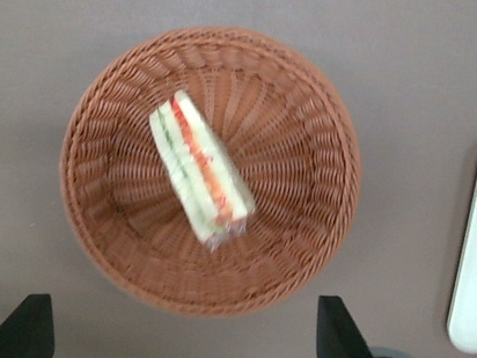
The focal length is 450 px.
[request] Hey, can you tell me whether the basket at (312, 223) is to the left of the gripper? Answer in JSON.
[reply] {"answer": false}
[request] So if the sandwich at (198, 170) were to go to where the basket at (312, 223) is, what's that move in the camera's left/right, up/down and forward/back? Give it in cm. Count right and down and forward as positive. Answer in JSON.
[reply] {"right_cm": 11.6, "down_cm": 5.8, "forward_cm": 8.4}
